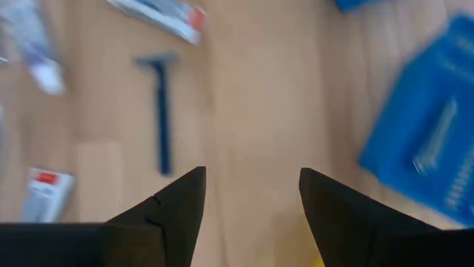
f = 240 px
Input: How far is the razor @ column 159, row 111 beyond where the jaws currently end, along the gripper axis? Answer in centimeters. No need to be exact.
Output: 13 centimetres.
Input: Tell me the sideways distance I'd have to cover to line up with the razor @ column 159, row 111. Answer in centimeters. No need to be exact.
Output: 8 centimetres to the left.
